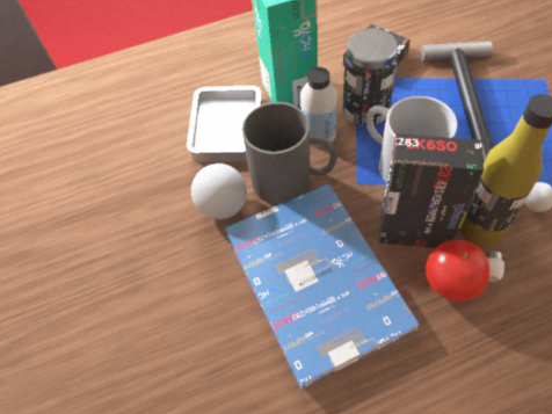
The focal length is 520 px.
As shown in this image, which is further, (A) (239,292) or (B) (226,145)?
(B) (226,145)

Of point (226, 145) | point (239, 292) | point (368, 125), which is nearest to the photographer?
point (239, 292)

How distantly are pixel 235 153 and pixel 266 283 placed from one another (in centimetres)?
21.6

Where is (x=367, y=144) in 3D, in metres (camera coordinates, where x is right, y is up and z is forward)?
(0.137, 0.094, 0.776)

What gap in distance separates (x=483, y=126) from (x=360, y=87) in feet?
0.62

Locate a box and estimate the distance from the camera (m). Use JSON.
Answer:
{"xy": [429, 188], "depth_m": 0.566}

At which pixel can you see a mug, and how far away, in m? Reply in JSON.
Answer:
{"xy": [287, 166], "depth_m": 0.658}

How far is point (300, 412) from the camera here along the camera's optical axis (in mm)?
577

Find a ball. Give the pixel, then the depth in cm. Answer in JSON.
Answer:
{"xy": [540, 197], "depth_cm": 66.3}

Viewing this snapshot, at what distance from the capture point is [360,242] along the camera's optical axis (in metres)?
0.66

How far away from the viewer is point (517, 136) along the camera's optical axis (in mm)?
524

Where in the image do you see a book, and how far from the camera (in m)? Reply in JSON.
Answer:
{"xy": [319, 284], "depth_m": 0.635}

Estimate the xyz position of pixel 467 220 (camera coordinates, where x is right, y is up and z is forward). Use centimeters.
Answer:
(24.5, -1.8, 65.4)

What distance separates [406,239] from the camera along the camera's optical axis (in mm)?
666

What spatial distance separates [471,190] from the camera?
0.56m

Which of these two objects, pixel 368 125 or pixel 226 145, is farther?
pixel 226 145

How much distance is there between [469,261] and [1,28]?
1.57 metres

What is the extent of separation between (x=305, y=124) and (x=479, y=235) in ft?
0.87

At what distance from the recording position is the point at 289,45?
2.364ft

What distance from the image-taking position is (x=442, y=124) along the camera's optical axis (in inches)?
27.56

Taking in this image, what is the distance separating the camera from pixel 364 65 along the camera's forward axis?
696 mm
